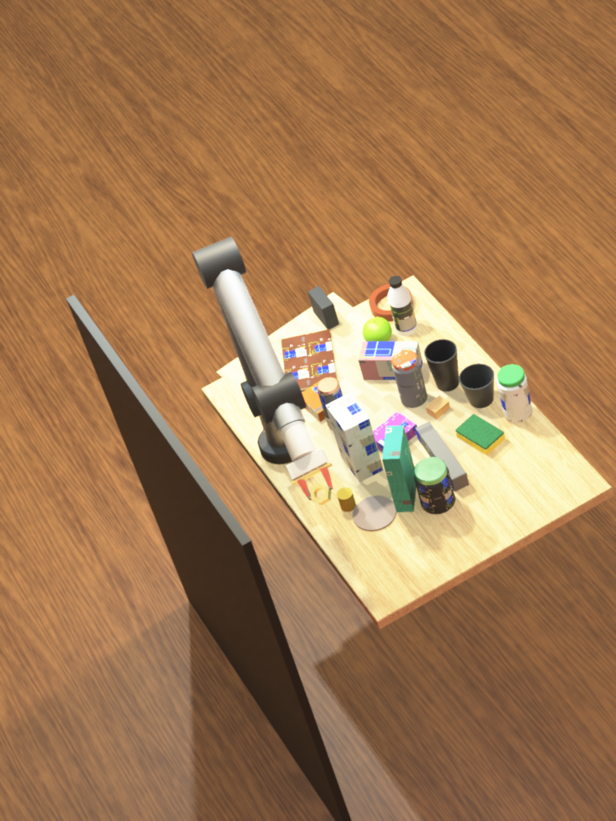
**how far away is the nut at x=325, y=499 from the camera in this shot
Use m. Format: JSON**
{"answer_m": 4.37}

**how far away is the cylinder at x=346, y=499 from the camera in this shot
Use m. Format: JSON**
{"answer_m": 4.59}

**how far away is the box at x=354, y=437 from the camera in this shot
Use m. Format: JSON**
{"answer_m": 4.57}

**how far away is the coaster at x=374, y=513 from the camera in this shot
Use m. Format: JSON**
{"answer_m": 4.60}

